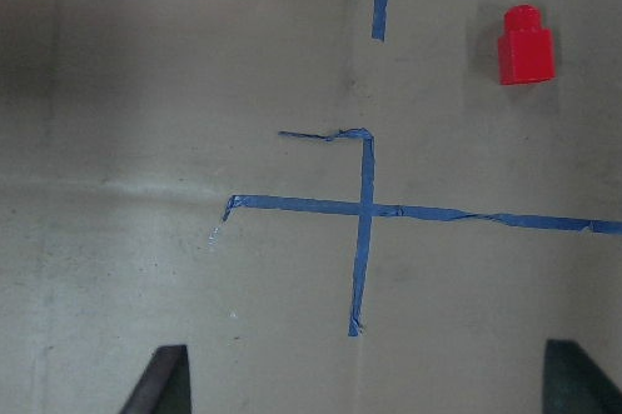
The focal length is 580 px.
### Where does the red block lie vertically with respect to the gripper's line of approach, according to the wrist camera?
Up by 10.2 centimeters.

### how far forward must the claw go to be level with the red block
28.2 centimeters.

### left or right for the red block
Right.

